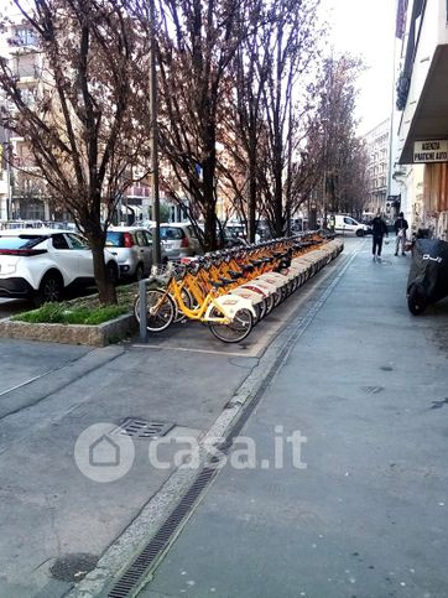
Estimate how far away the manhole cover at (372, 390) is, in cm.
641.8
